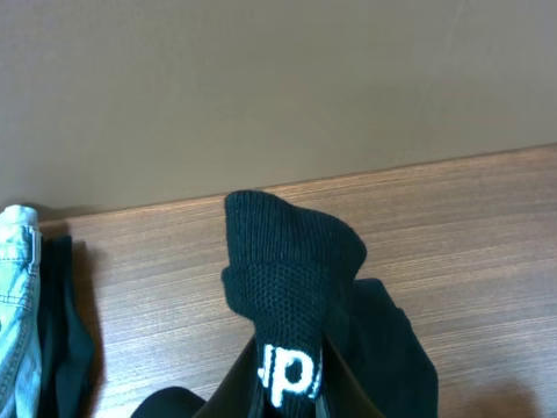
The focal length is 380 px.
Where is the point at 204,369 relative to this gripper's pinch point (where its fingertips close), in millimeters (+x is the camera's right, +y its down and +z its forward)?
(-84, 143, 321)

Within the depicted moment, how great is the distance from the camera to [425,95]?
0.408 metres

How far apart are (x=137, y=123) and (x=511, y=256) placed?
460 mm

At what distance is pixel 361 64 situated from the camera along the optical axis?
1.176 feet

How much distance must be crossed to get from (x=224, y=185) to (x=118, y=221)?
15.5 centimetres

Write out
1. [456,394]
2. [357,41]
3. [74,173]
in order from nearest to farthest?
[357,41], [456,394], [74,173]

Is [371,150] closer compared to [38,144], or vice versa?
[38,144]

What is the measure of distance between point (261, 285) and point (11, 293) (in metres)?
0.427

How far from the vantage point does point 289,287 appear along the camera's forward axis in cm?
8.4

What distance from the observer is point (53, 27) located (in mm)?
293

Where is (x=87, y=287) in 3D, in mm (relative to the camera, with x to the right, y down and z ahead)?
(-238, 98, 479)

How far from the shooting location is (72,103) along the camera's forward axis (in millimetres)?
360

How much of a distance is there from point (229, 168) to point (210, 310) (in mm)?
175

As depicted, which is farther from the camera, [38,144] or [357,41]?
[38,144]

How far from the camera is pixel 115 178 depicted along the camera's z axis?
1.543ft

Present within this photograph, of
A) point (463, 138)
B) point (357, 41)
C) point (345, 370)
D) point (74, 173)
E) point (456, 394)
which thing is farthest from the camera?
point (463, 138)

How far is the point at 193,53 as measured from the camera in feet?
1.074

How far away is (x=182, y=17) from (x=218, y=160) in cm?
19.0

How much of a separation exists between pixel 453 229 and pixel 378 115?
18.0cm

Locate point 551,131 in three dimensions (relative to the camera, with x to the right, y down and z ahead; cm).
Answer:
(37.8, -10.7, 50.1)

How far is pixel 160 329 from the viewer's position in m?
0.443

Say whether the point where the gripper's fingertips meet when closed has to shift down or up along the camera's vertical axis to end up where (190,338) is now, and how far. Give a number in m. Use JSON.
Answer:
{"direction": "down", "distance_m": 0.114}

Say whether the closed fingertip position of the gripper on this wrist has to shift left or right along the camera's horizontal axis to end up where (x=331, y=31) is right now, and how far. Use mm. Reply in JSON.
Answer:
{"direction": "right", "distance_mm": 43}

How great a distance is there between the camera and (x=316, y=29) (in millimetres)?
320

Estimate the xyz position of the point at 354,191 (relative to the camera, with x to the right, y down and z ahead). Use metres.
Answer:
(0.105, -0.025, 0.518)

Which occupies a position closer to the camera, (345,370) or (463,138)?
(345,370)

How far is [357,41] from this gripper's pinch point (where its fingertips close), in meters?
0.311
